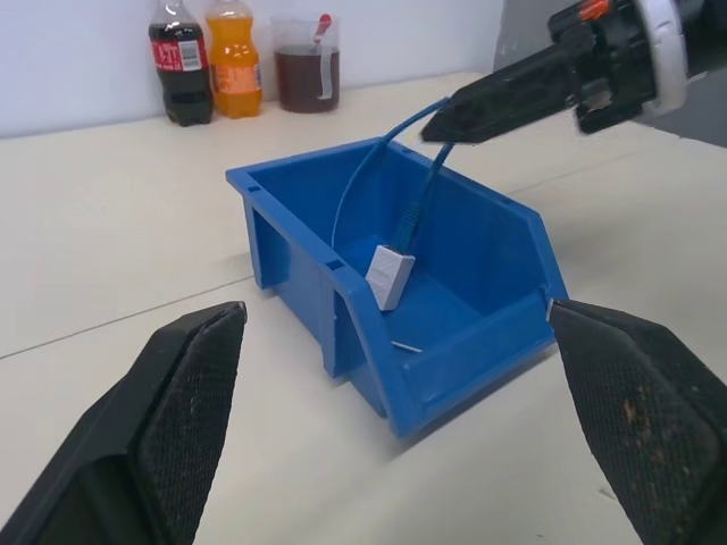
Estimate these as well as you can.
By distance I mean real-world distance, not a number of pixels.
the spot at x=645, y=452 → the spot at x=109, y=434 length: 8 cm
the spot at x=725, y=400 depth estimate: 6 cm
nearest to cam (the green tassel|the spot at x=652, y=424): not in view
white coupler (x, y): x=390, y=274
